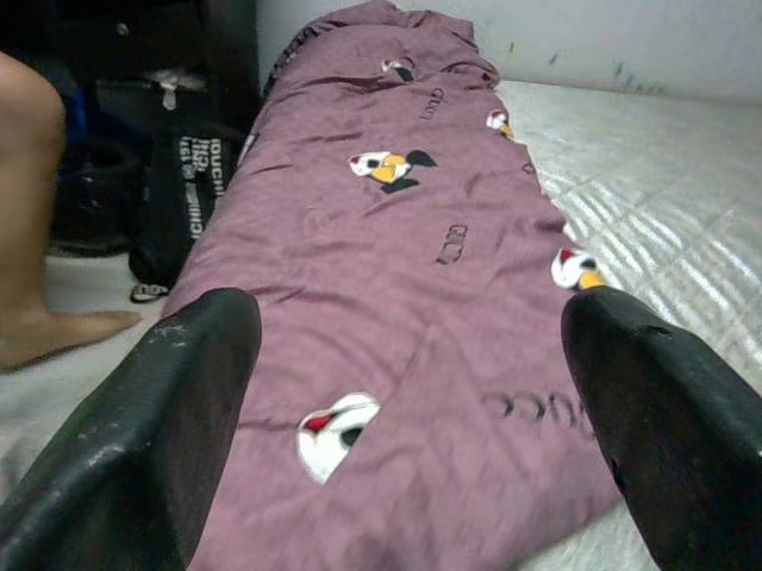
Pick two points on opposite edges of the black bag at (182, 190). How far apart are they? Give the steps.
Actual size ≈ 39.5 cm
Opposite edges: (146, 301), (205, 125)
Size in pixels = √((205 − 146)² + (301 − 125)²) = 186 px
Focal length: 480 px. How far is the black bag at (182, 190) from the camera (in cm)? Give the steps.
Distance from the camera = focal length × actual size / size in pixels = 480 × 39.5 / 186 = 101.9 cm
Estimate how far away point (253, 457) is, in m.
0.315
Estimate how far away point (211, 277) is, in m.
0.484
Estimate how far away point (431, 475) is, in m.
0.265
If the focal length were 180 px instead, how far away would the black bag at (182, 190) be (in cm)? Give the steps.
Distance from the camera = focal length × actual size / size in pixels = 180 × 39.5 / 186 = 38.2 cm
